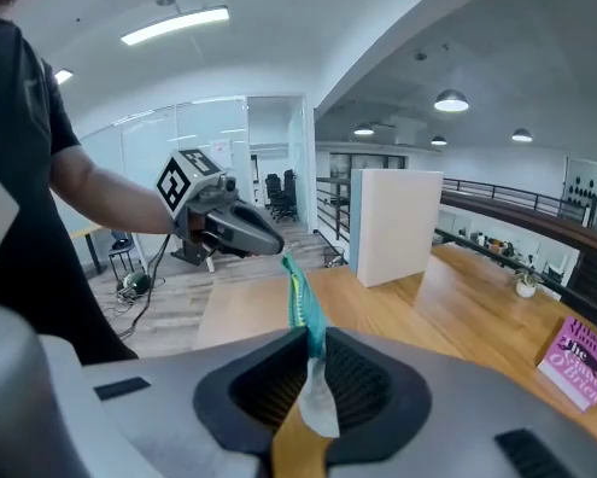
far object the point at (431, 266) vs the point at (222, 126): point at (222, 126)
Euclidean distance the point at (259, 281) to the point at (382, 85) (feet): 15.8
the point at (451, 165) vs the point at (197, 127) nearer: point at (197, 127)
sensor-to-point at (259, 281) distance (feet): 1.9
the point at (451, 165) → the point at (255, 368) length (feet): 23.1
